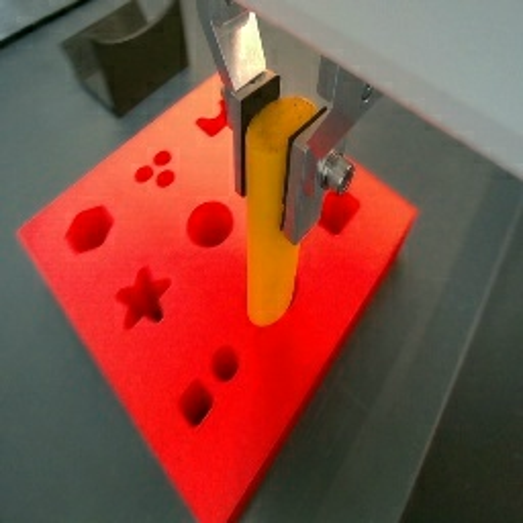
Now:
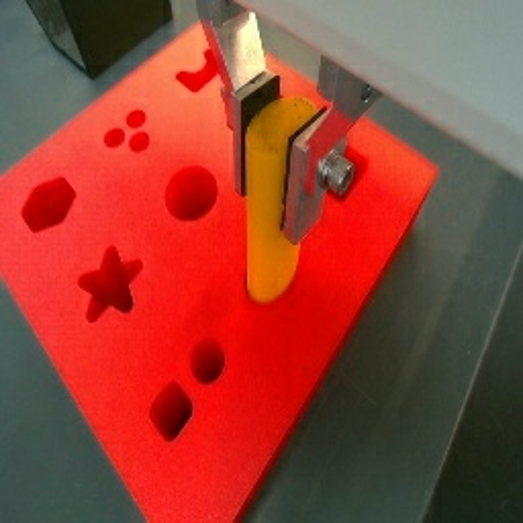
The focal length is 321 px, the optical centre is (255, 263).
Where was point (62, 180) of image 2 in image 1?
[102, 208]
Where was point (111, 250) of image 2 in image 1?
[143, 270]
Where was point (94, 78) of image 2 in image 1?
[120, 117]
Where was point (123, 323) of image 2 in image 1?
[154, 332]
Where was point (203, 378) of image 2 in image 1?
[221, 377]
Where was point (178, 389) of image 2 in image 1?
[201, 385]
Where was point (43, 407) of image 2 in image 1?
[80, 403]
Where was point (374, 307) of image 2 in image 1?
[365, 325]
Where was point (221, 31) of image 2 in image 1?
moved
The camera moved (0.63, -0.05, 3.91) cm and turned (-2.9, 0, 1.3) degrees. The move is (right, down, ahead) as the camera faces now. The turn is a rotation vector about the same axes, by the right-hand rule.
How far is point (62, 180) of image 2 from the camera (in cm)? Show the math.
In image 1: (102, 208)
Lens distortion: small, but non-square pixels can throw off triangulation
Estimated depth ≈ 22.4 cm
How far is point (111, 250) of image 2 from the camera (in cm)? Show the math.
In image 1: (143, 270)
Lens distortion: small
Corrected for the turn = (143, 270) rotated by (2.9, 0, -1.3) degrees = (143, 256)
Parallax in x = 143 - 111 = 32 px
Pixels from centre = 143 - 255 = -112 px
Depth = (focal length × move right - pixels from centre × move ahead) / parallax = (321 × 0.63 - (-112) × 3.91) / 32 = (202.23 - (-437.92)) / 32 = 640.15 / 32 = 20.0 cm
